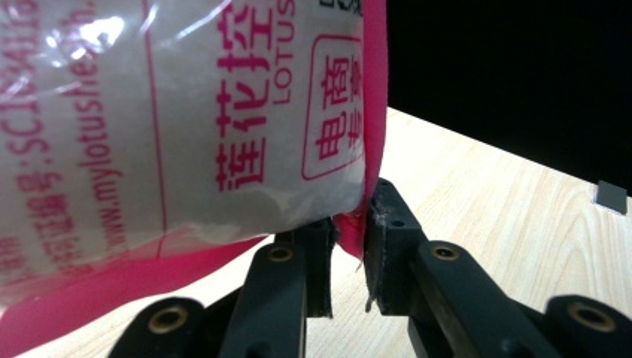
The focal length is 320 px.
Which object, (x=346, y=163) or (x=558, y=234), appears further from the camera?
(x=558, y=234)

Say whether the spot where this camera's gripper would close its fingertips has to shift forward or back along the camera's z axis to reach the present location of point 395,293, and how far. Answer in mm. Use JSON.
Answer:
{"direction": "back", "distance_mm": 34}

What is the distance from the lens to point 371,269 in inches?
3.37

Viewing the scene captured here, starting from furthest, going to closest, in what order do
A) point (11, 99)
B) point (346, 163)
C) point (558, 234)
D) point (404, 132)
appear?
point (404, 132) > point (558, 234) > point (346, 163) > point (11, 99)

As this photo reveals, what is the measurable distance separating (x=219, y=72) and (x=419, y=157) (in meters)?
0.283

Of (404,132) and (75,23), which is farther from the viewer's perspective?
(404,132)

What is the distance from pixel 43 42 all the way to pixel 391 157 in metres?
0.284

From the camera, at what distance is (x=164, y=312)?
0.059 meters

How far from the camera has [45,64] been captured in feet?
0.141

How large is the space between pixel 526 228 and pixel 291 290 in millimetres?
237

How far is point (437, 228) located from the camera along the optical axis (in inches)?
8.95

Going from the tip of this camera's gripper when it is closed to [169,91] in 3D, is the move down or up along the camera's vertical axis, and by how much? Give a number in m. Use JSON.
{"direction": "up", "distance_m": 0.021}

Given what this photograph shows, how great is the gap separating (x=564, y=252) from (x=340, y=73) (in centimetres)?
24.0

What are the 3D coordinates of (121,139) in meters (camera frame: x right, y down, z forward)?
(-0.029, -0.006, 0.049)

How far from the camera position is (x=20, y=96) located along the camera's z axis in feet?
0.141

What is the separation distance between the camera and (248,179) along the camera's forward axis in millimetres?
63

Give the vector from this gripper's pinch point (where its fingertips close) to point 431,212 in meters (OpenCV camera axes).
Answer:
(0.076, 0.017, 0.128)

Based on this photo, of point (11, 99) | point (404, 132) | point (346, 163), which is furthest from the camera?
point (404, 132)

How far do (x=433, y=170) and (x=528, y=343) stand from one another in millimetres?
256

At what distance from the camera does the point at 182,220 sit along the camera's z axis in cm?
6.1

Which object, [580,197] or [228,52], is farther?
[580,197]

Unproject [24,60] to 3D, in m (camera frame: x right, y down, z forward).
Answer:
(-0.039, -0.016, 0.043)

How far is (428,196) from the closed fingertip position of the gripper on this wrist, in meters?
0.166

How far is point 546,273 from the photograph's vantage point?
0.668 feet

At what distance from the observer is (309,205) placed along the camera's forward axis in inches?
2.96

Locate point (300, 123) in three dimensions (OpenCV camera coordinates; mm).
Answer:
(-3, -11, 62)
